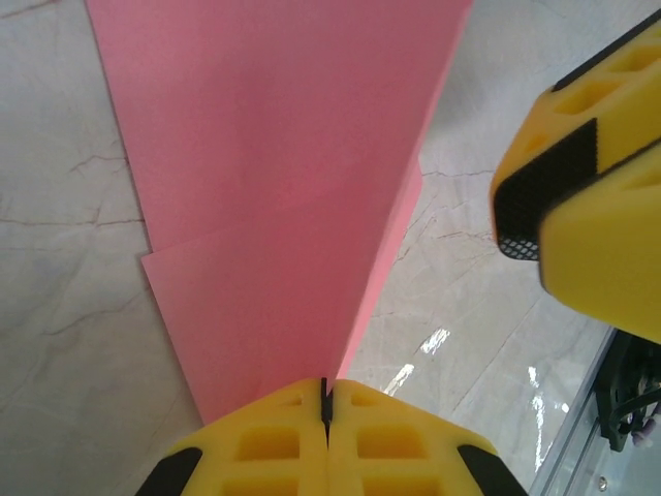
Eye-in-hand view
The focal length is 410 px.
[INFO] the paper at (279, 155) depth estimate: 0.106 m
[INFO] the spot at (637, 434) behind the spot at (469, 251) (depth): 0.187 m
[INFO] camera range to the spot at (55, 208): 0.073 m
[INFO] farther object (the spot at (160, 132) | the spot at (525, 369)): The spot at (525, 369)
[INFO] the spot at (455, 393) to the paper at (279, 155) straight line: 0.121 m
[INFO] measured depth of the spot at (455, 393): 0.165 m
